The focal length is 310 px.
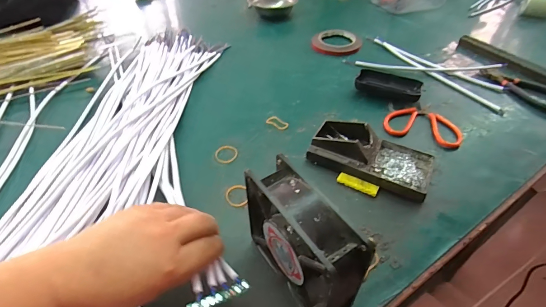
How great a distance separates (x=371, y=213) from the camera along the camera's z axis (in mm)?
381

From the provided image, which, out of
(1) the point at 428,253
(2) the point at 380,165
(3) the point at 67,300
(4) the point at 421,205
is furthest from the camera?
(2) the point at 380,165

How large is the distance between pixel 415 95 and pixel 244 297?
42.5 cm

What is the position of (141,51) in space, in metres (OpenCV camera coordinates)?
(-0.277, -0.215, 0.664)

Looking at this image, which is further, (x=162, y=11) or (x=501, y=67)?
(x=162, y=11)

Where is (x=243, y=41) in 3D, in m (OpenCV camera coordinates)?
(-0.069, -0.260, 0.728)

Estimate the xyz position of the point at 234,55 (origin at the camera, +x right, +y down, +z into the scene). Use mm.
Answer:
(-83, -212, 678)

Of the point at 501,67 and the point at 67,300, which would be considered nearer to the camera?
the point at 67,300

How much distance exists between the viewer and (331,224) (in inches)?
9.43

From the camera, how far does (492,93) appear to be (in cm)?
56.5

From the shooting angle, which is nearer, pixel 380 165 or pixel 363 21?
pixel 380 165

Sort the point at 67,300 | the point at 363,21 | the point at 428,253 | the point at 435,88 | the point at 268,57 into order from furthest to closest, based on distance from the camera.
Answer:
1. the point at 363,21
2. the point at 268,57
3. the point at 435,88
4. the point at 428,253
5. the point at 67,300

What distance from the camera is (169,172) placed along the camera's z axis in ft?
1.33

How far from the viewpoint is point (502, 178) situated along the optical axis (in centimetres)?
41.9

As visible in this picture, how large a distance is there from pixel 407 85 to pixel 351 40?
0.20 m

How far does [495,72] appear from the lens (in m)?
0.61

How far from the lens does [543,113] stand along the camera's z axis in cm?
52.5

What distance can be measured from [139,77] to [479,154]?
0.58 metres

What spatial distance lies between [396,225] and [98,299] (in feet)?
1.01

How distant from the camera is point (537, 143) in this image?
462 mm

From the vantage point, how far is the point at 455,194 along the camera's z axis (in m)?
0.40

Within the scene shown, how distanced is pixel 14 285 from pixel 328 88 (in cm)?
51.0

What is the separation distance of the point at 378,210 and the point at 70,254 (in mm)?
318
